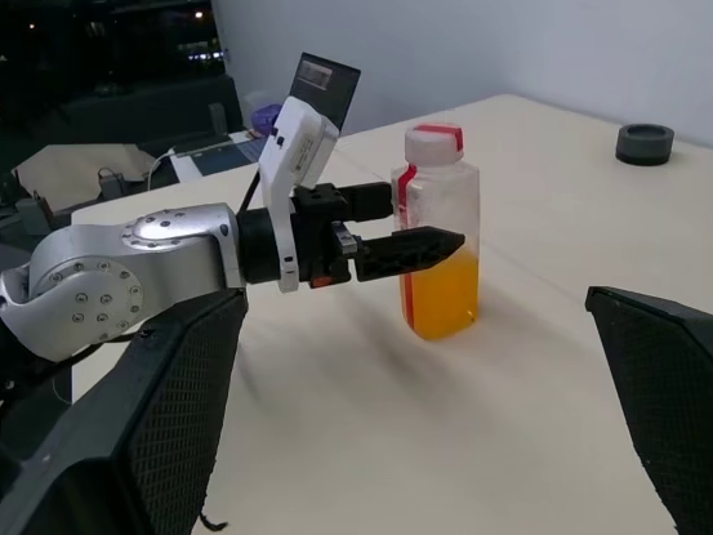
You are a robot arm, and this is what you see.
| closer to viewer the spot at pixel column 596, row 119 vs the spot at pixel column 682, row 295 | The spot at pixel column 682, row 295. |
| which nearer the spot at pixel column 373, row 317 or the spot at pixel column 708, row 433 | The spot at pixel column 708, row 433. |
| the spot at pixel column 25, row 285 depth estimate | 10.6 inches. |
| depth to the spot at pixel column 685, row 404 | 2.8 inches. |
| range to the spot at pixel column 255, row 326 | 16.4 inches. |
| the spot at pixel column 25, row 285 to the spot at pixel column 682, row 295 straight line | 17.7 inches. |
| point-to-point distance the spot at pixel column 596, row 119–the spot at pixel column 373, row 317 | 20.6 inches. |
